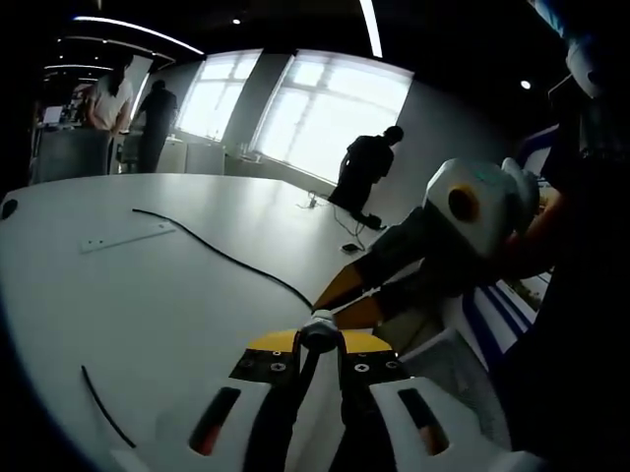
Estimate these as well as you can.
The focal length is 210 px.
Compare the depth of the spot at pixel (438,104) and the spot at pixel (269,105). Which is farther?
The spot at pixel (269,105).
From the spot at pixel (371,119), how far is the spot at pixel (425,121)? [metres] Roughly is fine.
0.6 metres.
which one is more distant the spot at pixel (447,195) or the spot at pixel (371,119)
The spot at pixel (371,119).
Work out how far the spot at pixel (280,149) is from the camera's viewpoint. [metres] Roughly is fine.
2.6 metres.
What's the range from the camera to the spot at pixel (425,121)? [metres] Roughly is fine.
1.8 metres.
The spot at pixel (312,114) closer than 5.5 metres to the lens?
Yes.
